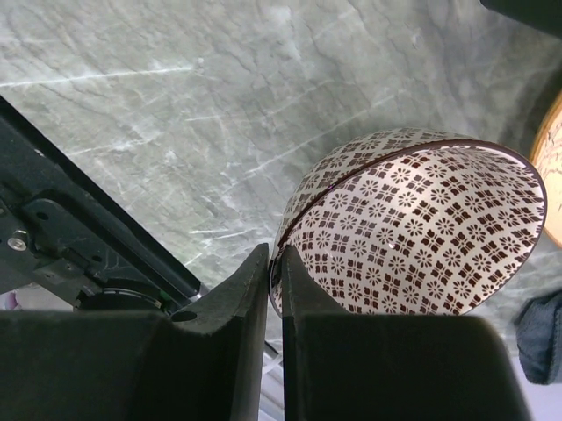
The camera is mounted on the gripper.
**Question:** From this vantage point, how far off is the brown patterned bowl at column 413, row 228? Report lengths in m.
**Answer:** 0.192

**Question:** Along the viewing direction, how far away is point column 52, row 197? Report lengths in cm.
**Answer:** 19.1

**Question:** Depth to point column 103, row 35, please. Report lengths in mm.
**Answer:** 143

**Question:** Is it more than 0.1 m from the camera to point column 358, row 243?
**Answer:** Yes

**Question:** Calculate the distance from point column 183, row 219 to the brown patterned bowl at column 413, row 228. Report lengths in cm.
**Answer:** 13.4

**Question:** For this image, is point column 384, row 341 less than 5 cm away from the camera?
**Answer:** Yes

